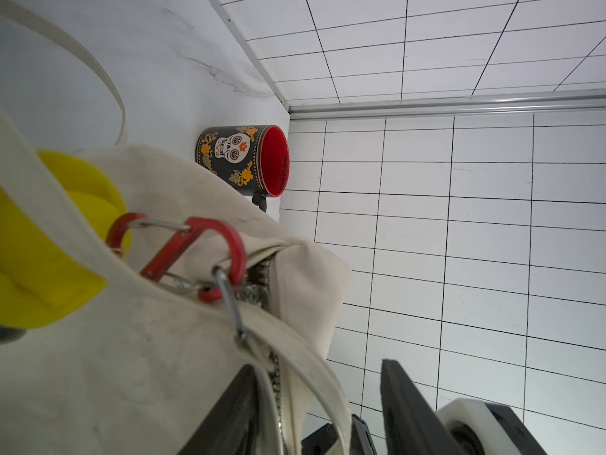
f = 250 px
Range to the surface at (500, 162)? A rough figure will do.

57 cm or so.

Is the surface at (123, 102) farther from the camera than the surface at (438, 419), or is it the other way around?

That would be the surface at (123, 102).

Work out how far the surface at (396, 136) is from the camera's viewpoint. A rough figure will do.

I'd estimate 65 cm.

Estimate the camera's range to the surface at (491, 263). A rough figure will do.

56 cm from the camera.

